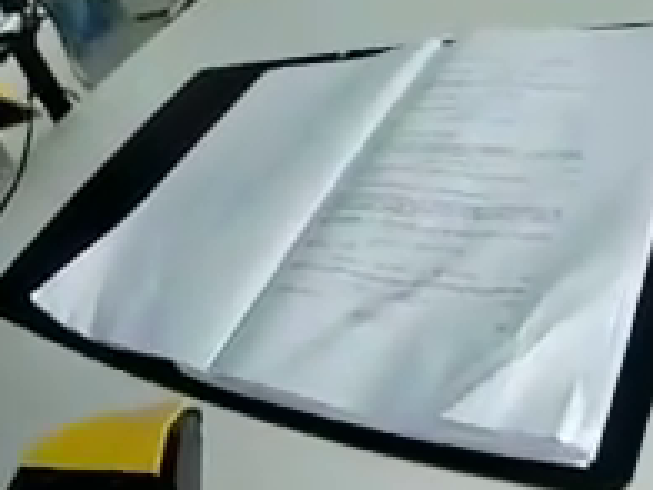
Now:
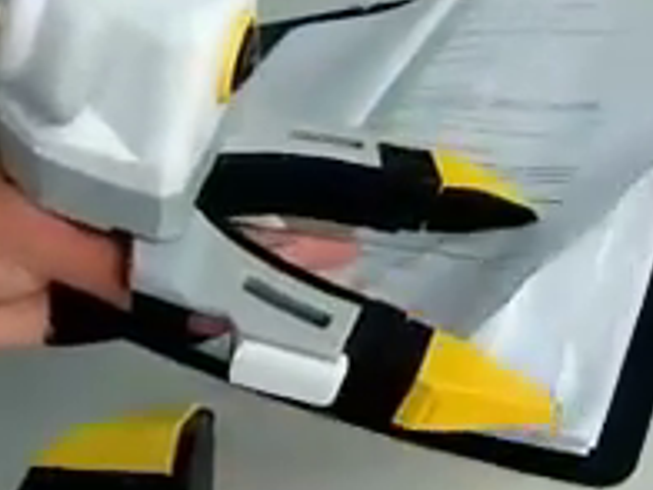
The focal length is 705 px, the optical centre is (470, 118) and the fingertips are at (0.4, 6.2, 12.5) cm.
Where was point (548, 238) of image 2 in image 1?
[536, 272]
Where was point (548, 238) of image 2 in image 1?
[536, 272]
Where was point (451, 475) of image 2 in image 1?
[445, 485]
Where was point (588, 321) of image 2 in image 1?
[578, 347]
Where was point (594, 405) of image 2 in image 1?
[591, 419]
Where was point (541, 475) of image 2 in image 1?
[538, 485]
